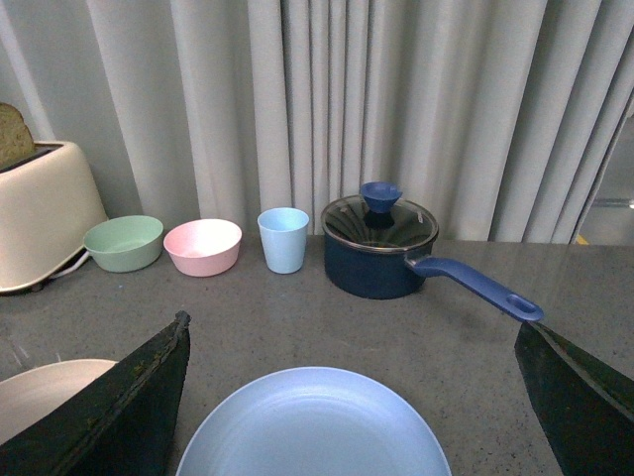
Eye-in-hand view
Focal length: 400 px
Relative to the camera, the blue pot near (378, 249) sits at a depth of 20 inches.
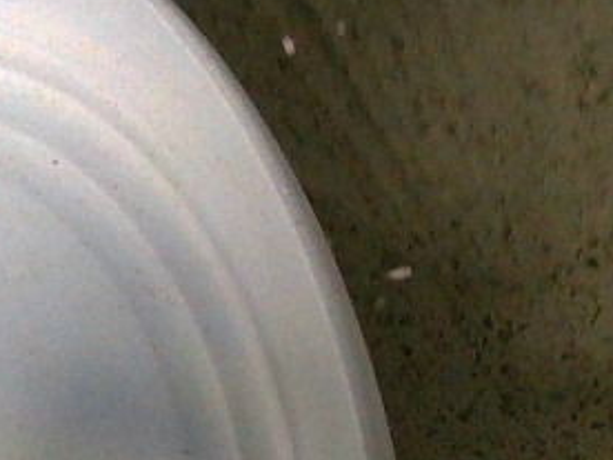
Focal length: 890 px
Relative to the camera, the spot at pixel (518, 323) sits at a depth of 6 inches.
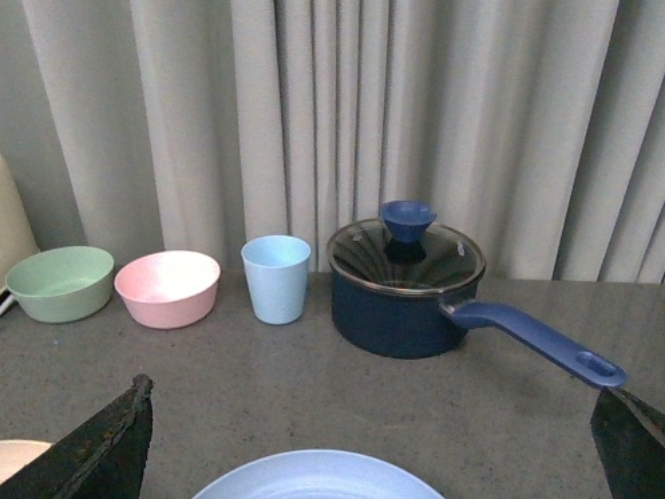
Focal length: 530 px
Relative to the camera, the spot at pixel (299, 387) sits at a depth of 20 inches.
